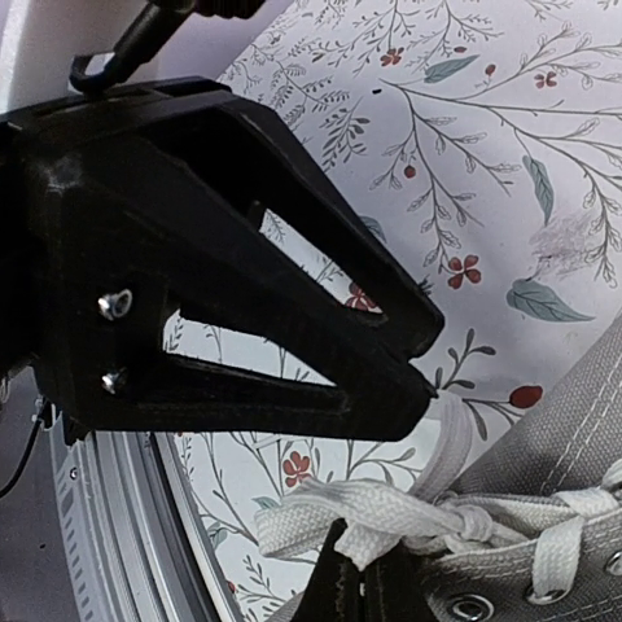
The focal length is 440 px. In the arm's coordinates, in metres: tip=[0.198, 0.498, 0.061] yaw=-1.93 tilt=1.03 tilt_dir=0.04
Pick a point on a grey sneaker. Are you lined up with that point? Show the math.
Grey sneaker: at (618, 506)
Spot straight below the gripper: (362, 534)
Offset right in the picture ~ 0.056 m
Offset up in the picture ~ 0.002 m
Picture right, in the arm's axes = (cos(yaw), sin(yaw)) = (cos(-1.93), sin(-1.93)) = (-0.352, -0.936)
Picture up, in the arm's axes = (-sin(yaw), cos(yaw)) = (0.936, -0.352)
Move = offset right * picture right + offset up * picture up = 0.056 * (-0.352, -0.936) + 0.002 * (0.936, -0.352) = (-0.018, -0.053) m
New position = tip + move = (0.198, 0.498) + (-0.018, -0.053) = (0.180, 0.445) m
Distance to move = sqrt((-0.018)**2 + (-0.053)**2) = 0.056 m
Lined up (within 0.02 m)? 0.056 >= 0.02, so no
